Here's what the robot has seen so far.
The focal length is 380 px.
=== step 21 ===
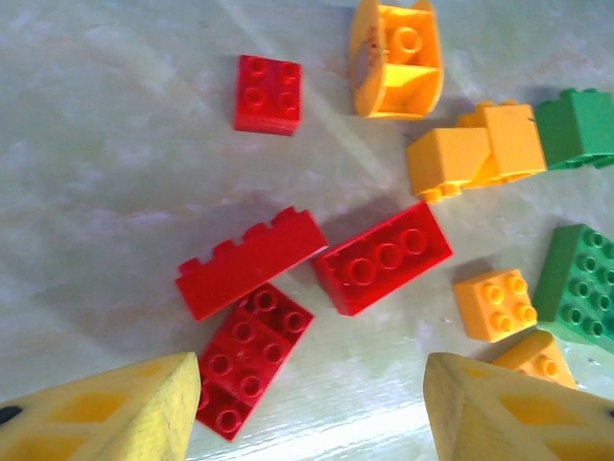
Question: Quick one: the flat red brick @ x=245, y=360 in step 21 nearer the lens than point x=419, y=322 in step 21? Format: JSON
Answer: {"estimate": true}

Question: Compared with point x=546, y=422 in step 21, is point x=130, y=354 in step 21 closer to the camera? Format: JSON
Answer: {"estimate": false}

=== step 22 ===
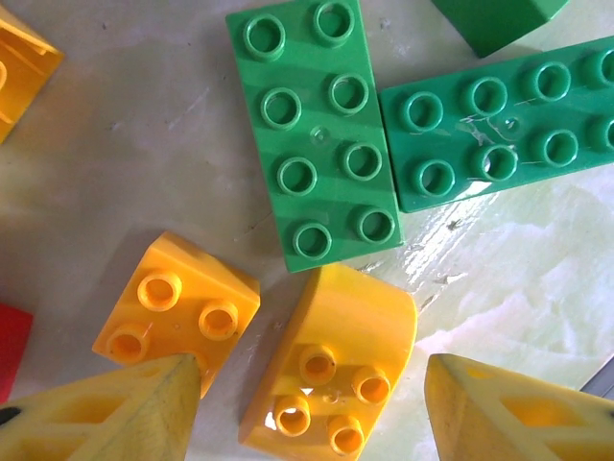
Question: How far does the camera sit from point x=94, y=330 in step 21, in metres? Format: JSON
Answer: {"estimate_m": 0.166}

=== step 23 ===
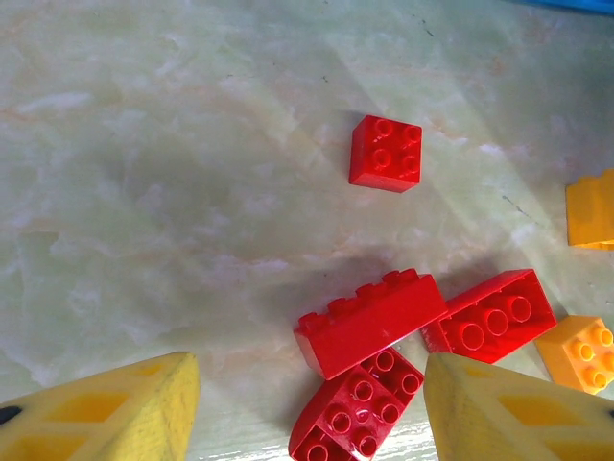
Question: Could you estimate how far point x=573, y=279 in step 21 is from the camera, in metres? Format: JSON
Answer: {"estimate_m": 0.213}

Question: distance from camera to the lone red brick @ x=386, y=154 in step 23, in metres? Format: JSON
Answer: {"estimate_m": 0.185}

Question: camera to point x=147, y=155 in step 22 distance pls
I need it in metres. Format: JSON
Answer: {"estimate_m": 0.108}

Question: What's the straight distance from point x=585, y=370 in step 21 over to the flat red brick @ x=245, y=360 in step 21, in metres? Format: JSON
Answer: {"estimate_m": 0.211}

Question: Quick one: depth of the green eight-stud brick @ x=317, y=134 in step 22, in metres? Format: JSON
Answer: {"estimate_m": 0.091}

